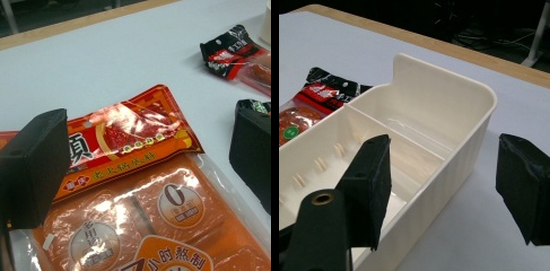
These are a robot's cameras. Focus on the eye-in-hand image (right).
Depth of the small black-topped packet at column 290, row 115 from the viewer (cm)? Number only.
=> 29.7
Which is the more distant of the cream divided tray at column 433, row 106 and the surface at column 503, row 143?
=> cream divided tray at column 433, row 106
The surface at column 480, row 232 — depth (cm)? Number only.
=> 21.2
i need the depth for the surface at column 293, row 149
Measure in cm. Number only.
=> 22.8
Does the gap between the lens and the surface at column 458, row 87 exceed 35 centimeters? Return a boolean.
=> False
